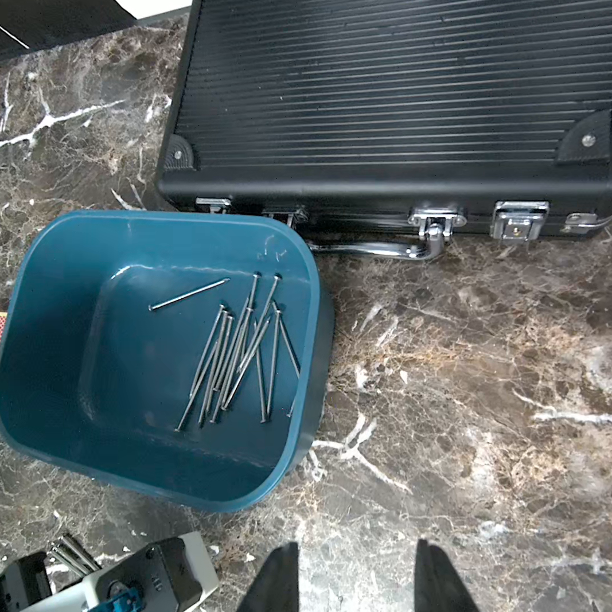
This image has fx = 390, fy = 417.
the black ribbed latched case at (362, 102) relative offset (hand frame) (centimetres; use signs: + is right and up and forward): (+0.5, +10.3, +20.9)
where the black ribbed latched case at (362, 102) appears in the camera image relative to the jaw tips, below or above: above
